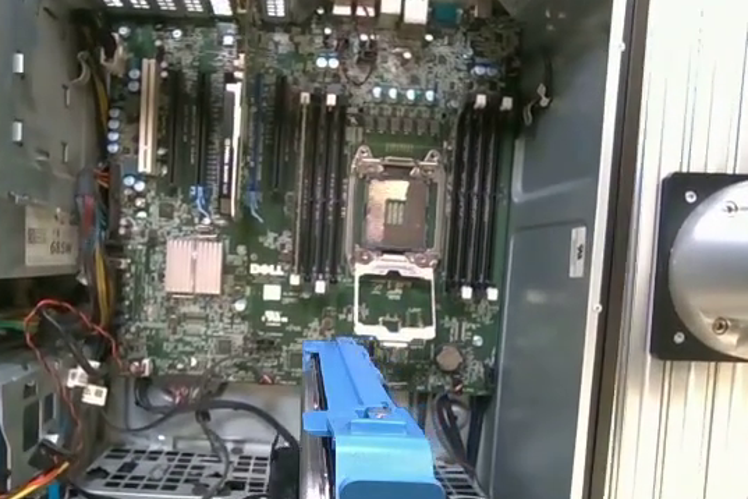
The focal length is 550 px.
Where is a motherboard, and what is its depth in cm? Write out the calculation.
Location: (309, 176)
Opposite edges: (113, 190), (506, 206)
Apparent size = √((506 - 113)² + (206 - 190)²) = 393 px
True size ≈ 31.4 cm
Depth = focal length · true size / apparent size = 550 · 31.4 / 393 = 43.9 cm
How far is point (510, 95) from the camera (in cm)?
42.7
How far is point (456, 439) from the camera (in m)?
0.463
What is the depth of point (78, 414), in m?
0.394
